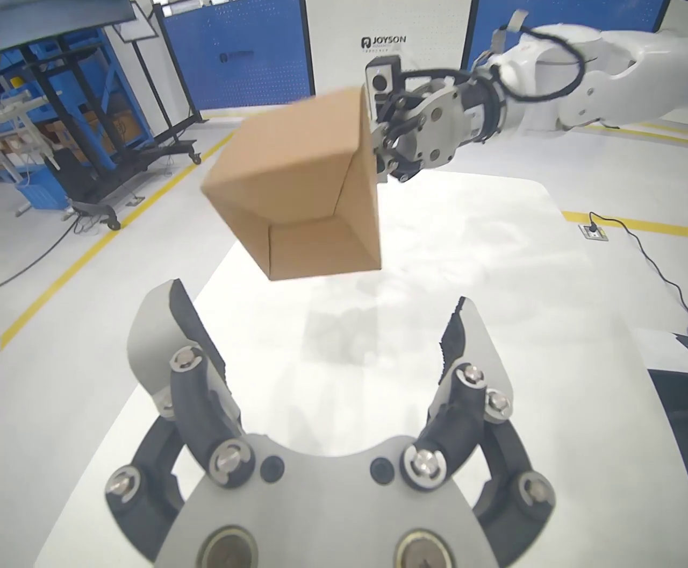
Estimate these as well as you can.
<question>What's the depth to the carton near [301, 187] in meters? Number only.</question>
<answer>0.118</answer>
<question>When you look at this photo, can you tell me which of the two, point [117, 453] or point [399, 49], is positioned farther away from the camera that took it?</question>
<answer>point [399, 49]</answer>
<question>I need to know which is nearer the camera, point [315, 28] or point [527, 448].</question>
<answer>point [527, 448]</answer>
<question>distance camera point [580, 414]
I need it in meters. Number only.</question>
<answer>0.247</answer>
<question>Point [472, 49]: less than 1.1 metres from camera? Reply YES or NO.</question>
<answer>NO</answer>
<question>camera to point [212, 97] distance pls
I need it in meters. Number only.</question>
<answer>2.908</answer>
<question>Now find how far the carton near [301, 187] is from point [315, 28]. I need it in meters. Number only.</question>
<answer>3.138</answer>
